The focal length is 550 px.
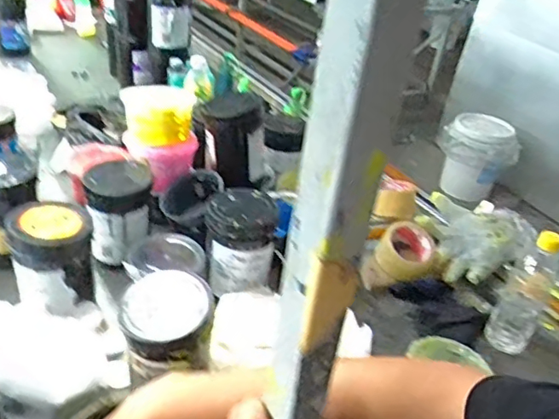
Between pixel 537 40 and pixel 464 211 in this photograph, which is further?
pixel 537 40

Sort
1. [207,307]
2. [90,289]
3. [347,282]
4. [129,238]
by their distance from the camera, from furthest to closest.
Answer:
[129,238] > [90,289] > [207,307] > [347,282]

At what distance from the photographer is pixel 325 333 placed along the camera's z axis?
12.03 inches

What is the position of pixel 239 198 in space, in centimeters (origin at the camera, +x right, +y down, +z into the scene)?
(-6.6, -1.9, 89.0)

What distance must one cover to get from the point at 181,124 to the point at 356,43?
0.817 m

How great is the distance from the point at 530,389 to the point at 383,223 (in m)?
0.678

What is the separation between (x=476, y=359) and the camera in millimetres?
784

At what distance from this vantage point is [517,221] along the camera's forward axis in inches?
42.57

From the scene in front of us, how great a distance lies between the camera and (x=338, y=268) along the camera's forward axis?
0.923 ft

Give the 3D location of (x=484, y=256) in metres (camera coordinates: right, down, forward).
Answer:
(0.376, 0.087, 1.007)

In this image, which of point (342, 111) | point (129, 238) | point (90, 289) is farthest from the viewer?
point (129, 238)

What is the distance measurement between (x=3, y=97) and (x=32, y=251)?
0.815 meters

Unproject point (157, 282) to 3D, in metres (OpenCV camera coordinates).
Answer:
(-0.148, 0.088, 0.664)

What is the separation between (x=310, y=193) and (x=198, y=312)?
0.412 meters

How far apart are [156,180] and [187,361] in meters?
0.462

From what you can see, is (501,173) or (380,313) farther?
(501,173)

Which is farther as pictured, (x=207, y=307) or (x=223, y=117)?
(x=223, y=117)

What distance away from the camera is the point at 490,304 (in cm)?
96.6

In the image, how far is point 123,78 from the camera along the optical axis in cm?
171.6

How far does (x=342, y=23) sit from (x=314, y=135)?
0.054m

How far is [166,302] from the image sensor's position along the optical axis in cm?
64.7

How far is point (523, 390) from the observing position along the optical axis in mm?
375

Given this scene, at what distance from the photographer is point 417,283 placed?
0.976 m
